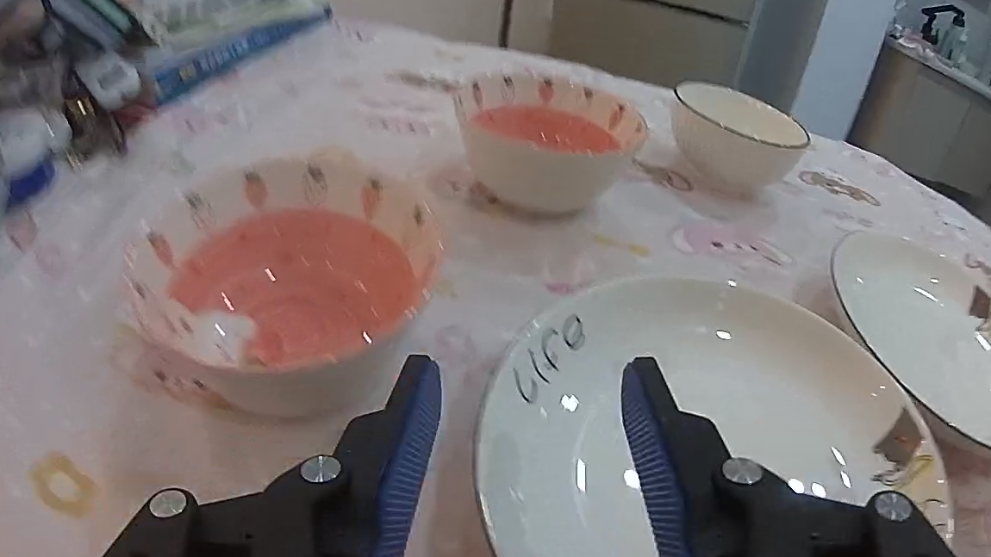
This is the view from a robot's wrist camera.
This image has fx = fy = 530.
Estimate depth: the white bowl at 350,371.
A. 15.5 cm B. 63.8 cm C. 31.5 cm D. 7.6 cm
A. 15.5 cm
Could you tell me the width of the small bowl at 537,176?
A. 5.0 cm B. 9.9 cm
B. 9.9 cm
Can you estimate how far the white bowl at 350,371 is from the plate at 795,398?
A. 20.7 cm B. 81.9 cm C. 41.2 cm
A. 20.7 cm
Who's closer to the camera, the small bowl at 537,176 or the plate at 795,398?
A. the small bowl B. the plate
B. the plate
